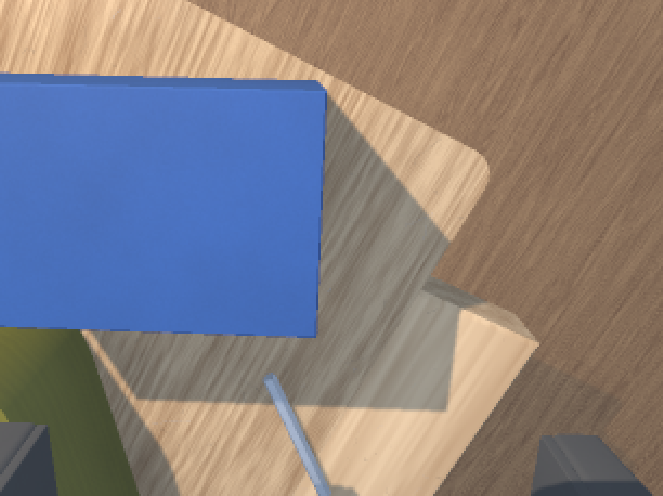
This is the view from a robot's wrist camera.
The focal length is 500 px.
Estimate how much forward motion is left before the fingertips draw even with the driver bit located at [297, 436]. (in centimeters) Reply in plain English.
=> Ignoring sideways offset, the driver bit located at [297, 436] is ahead of the fingertips along the gripper's pointing direction by 10 centimeters.
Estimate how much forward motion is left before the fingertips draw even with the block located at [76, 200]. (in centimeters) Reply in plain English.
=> Ignoring sideways offset, the block located at [76, 200] is ahead of the fingertips along the gripper's pointing direction by 3 centimeters.
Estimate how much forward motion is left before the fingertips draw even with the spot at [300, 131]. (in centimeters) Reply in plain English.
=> Ignoring sideways offset, the spot at [300, 131] is ahead of the fingertips along the gripper's pointing direction by 3 centimeters.
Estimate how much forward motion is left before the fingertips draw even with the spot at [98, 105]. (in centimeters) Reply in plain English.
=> Ignoring sideways offset, the spot at [98, 105] is ahead of the fingertips along the gripper's pointing direction by 3 centimeters.
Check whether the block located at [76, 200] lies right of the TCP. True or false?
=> False
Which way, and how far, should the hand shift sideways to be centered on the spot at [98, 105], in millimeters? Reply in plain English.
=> Seen from the wrist camera, the spot at [98, 105] is offset from the fingertips by 42 millimeters left.
